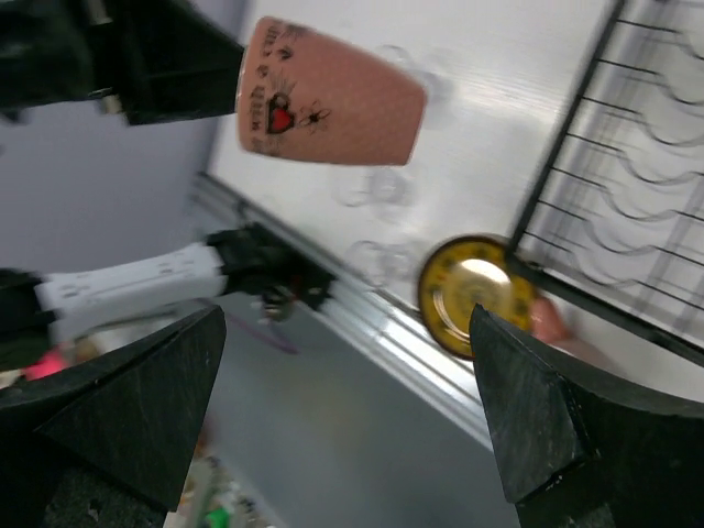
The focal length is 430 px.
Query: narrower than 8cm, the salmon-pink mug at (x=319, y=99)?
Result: yes
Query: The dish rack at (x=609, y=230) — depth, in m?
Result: 0.417m
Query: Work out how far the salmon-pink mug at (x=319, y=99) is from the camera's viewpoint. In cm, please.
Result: 20.1cm
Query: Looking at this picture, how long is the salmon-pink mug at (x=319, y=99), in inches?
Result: 3.5in
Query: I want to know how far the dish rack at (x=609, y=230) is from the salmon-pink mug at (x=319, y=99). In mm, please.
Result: 342mm
